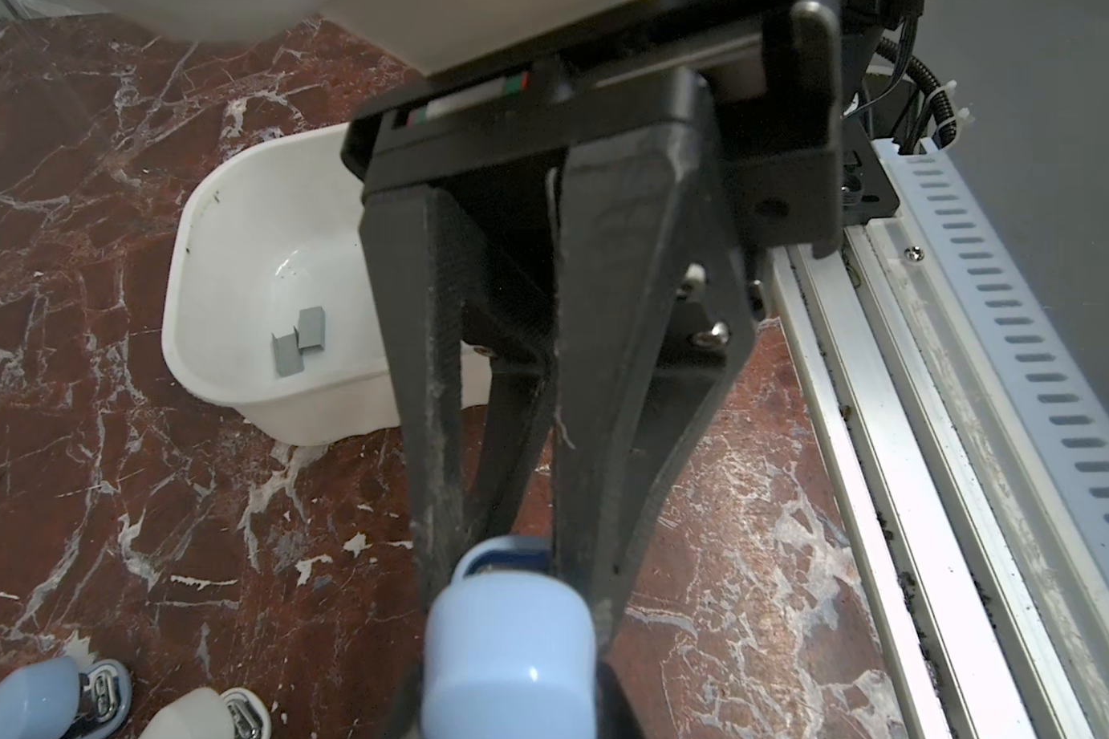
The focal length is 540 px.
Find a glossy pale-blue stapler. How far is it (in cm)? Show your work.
Pixel: (508, 700)
Opposite edges: (420, 703), (597, 703)
Span in pixels = 597 − 420 = 177 px
Physical span ≈ 2.3 cm
Depth = focal length × physical span / span in pixels = 540 × 2.3 / 177 = 7.0 cm
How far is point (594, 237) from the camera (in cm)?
8.4
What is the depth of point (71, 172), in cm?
41.3
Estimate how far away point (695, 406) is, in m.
0.114
